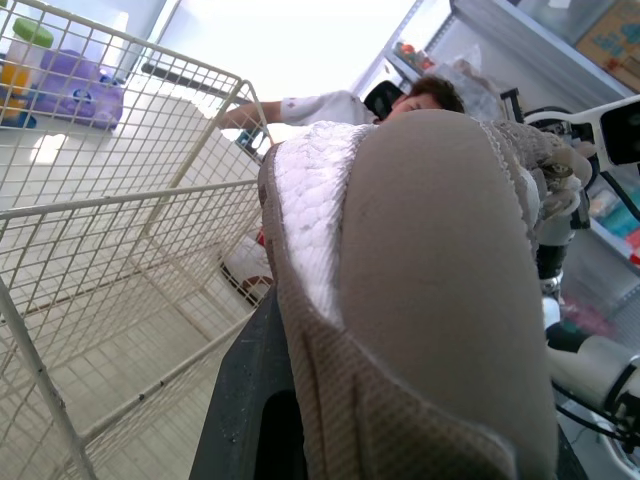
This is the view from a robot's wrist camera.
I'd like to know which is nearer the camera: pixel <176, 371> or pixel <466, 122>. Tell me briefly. Closer: pixel <466, 122>
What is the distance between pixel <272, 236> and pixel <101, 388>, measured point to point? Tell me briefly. Roughly 30.8 cm in a straight line.
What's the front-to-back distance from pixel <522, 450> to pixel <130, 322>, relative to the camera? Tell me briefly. 31.1 cm behind.
